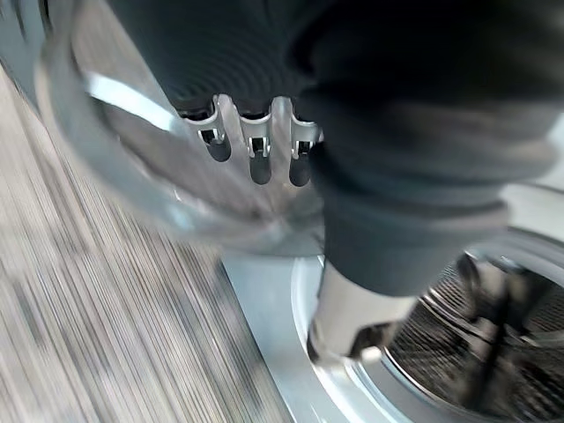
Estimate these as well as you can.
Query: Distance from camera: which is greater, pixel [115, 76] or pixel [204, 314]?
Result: pixel [204, 314]
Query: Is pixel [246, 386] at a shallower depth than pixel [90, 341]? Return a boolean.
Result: False
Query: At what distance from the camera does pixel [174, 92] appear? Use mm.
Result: 87
